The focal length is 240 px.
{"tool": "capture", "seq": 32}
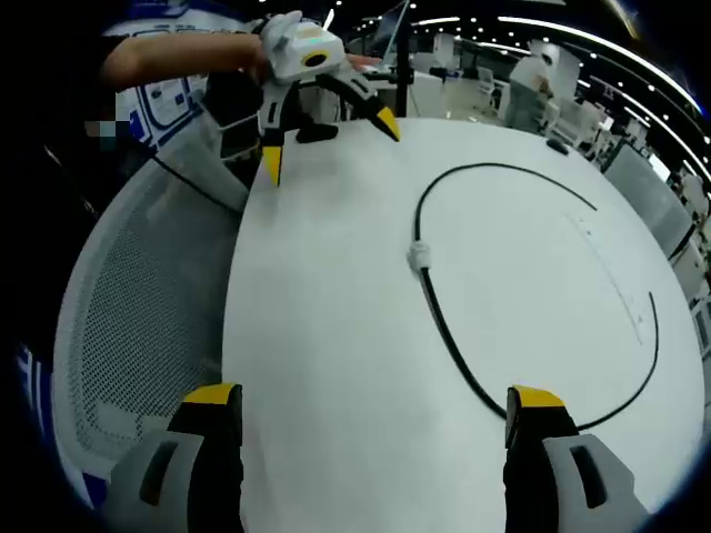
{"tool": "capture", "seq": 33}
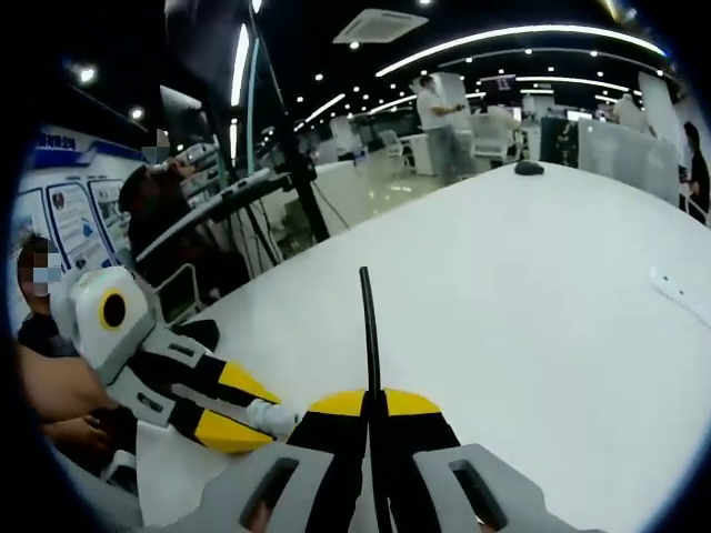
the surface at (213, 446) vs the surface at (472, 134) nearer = the surface at (213, 446)
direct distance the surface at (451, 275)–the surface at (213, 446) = 25.4 centimeters
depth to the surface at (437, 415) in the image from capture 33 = 7.3 centimeters
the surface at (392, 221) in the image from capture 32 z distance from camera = 30.1 centimeters
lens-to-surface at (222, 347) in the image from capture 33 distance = 23.1 centimeters
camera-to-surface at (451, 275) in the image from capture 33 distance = 23.6 centimeters
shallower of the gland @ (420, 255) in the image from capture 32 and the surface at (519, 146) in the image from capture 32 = the gland @ (420, 255) in the image from capture 32
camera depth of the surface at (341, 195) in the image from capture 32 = 33.8 centimeters
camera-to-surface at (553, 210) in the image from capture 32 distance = 33.1 centimeters
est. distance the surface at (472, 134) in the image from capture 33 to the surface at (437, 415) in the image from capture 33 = 350.2 centimeters
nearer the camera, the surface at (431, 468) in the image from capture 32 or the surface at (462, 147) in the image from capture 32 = the surface at (431, 468) in the image from capture 32
